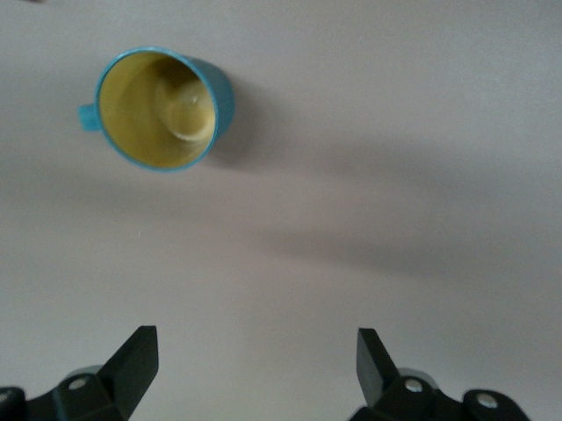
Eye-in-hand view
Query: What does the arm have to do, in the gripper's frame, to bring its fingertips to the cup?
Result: Left: 0.101 m; up: 0.141 m; forward: 0.175 m.
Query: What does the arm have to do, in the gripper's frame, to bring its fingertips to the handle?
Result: Left: 0.130 m; up: 0.119 m; forward: 0.098 m.
